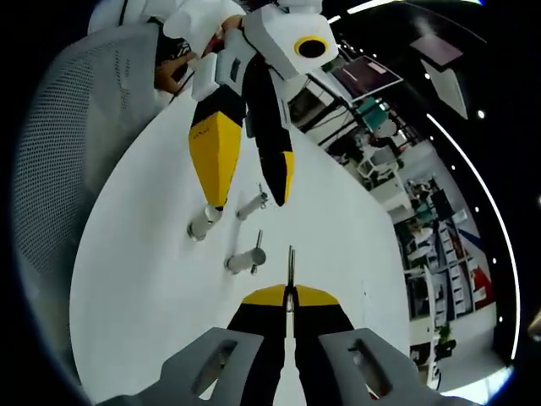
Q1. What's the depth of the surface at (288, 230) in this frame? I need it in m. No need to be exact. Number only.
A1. 0.32

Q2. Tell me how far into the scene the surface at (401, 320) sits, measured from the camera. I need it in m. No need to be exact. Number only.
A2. 0.55

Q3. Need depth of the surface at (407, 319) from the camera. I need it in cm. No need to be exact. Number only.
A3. 63

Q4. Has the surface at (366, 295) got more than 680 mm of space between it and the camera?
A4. no

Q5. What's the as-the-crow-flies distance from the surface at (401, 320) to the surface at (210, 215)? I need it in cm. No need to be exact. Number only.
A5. 88

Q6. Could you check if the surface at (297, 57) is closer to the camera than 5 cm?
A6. no

